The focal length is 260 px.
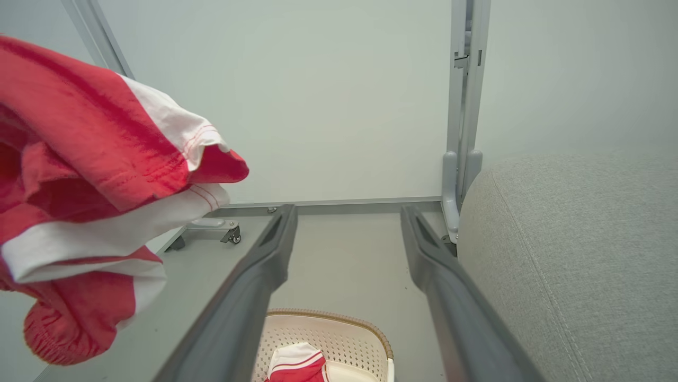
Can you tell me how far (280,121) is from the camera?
0.840 meters

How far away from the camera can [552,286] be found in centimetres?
27.9

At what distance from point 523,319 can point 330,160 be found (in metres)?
0.708

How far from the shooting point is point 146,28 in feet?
2.422

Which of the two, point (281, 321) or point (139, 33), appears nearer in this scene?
point (281, 321)

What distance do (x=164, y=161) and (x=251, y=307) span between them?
0.447 feet

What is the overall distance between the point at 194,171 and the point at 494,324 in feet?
0.600

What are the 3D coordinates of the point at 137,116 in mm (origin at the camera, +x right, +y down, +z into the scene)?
(-120, -55, 150)

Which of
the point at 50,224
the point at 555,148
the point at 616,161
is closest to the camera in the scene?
the point at 50,224

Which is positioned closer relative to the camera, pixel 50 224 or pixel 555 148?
pixel 50 224

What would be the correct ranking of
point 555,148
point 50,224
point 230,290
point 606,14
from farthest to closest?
point 555,148
point 606,14
point 50,224
point 230,290

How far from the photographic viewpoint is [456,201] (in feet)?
2.813

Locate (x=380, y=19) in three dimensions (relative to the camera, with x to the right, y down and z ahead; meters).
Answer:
(0.100, -0.472, 0.632)

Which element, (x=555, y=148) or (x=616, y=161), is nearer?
(x=616, y=161)

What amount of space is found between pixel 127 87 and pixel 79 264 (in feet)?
0.351

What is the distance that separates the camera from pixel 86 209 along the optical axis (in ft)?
0.451

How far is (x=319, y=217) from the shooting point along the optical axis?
1059mm

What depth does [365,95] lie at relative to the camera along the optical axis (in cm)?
74.4

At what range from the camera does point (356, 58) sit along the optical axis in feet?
2.275

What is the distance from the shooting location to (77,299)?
0.162 m

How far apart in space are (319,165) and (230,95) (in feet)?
1.180

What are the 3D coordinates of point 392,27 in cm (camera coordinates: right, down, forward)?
(13.0, -45.6, 63.7)

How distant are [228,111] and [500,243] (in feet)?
2.823
